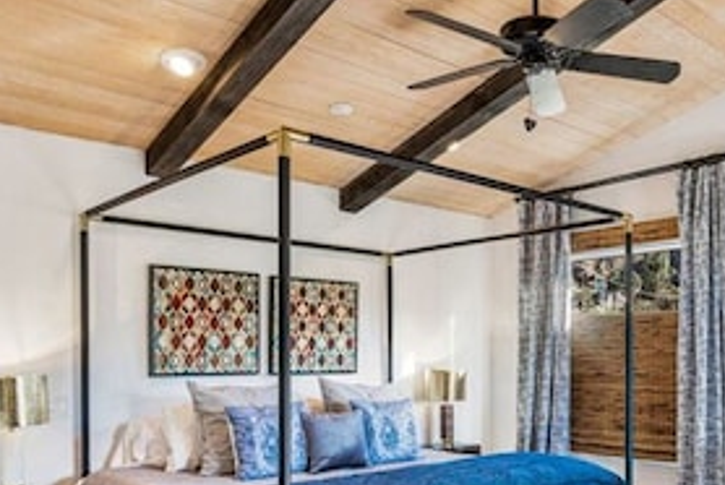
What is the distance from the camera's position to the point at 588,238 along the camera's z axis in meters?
5.60

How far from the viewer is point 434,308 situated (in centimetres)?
618

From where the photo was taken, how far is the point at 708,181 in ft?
15.4

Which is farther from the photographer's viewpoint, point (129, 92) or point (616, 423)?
point (616, 423)

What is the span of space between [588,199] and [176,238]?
2.89 m

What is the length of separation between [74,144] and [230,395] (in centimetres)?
163

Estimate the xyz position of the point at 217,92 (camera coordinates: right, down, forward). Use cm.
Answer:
(-66, -71, 416)

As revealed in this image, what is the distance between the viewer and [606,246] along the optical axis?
5.48 meters

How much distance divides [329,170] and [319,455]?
2082 millimetres

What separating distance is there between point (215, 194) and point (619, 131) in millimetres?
2727

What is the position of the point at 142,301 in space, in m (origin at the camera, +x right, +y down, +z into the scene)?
(-1.24, 0.38, 4.93)

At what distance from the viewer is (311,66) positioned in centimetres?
426

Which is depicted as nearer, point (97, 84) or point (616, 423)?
point (97, 84)

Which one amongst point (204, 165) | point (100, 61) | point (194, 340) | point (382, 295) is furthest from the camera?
point (382, 295)

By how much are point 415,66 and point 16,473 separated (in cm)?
298

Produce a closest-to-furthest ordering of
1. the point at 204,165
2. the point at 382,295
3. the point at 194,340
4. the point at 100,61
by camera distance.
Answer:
the point at 204,165, the point at 100,61, the point at 194,340, the point at 382,295

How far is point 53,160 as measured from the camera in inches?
188

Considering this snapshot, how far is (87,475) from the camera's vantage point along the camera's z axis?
14.8 feet

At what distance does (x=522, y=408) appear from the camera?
5692 millimetres

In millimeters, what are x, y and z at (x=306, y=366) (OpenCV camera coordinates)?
(-352, 868, 5421)

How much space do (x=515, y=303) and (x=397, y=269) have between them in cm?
99

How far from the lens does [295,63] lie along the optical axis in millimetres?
4246
